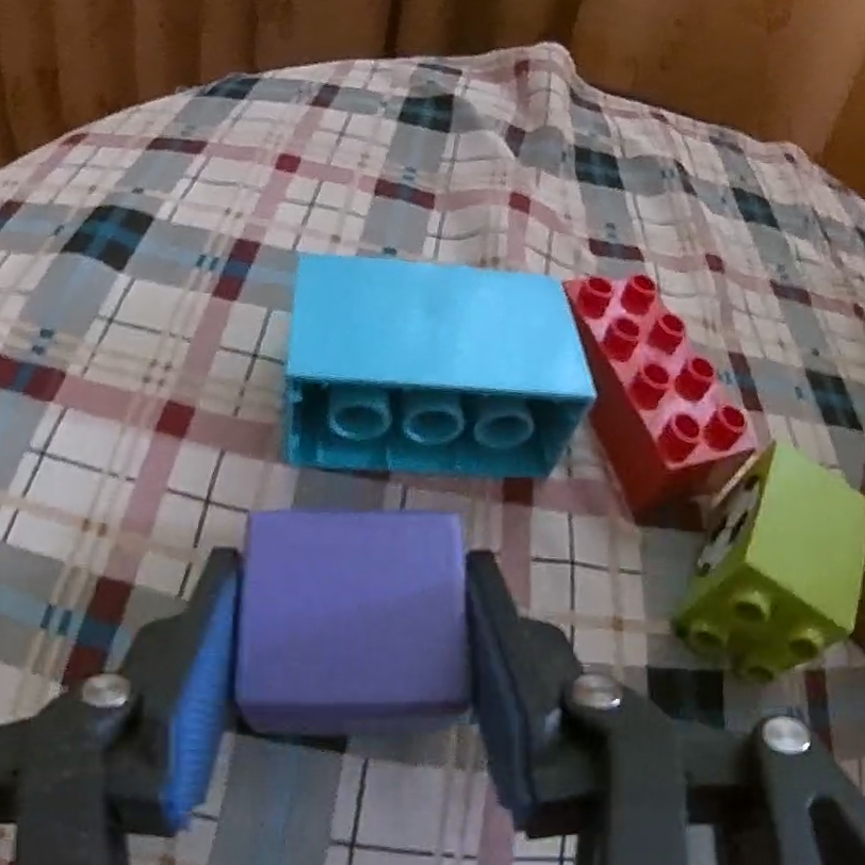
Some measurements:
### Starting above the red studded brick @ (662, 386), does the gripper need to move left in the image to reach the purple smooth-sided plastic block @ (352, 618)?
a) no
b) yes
b

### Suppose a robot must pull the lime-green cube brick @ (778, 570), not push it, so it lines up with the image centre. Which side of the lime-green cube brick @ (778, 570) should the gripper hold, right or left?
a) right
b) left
b

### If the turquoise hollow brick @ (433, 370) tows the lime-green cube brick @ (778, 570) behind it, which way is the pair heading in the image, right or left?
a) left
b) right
a

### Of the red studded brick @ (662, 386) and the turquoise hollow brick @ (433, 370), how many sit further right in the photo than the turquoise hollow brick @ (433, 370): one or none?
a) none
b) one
b

